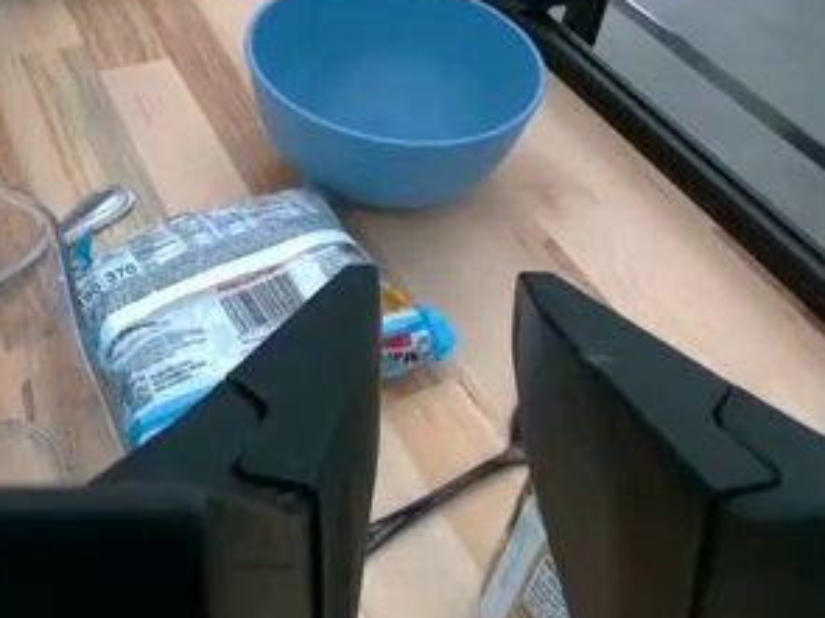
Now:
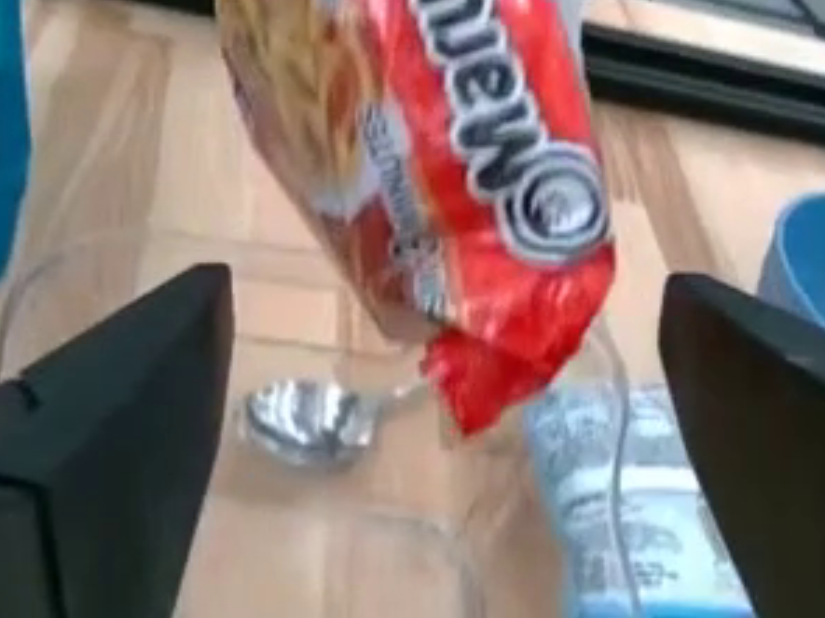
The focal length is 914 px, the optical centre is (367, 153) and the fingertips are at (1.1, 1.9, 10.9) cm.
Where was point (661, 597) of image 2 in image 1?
[192, 386]
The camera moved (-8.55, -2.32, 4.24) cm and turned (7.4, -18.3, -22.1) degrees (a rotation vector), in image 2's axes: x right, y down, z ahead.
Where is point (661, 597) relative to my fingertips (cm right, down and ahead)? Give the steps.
In image 1: (192, 386)
Lens distortion: small
Without the rotation = (192, 386) rotated by (-7.4, 18.3, 22.1) degrees = (380, 478)
Parallax in x = 380 - 661 = -281 px
Pixels from centre = 380 - 367 = 13 px
Depth = (focal length * move right - pixels from centre * move ahead) / parallax = (914 * (-8.55) - 13 * 4.24) / (-281) = (-7814.7 - 55.12) / (-281) = -7869.82 / (-281) = 28.0 cm
Right of the camera = (x - centre x) * depth / focal length = (661 - 367) * 28.0 / 914 = 9.0 cm
Down from the camera = (y - centre y) * depth / focal length = (597 - 153) * 28.0 / 914 = 13.6 cm
From the fingertips = (right, down, depth) - fingertips = (9.0, 13.6, 28.0) - (1.1, 1.9, 10.9) = (7.9, 11.7, 17.1) cm
Is that point where the fingertips would close? no
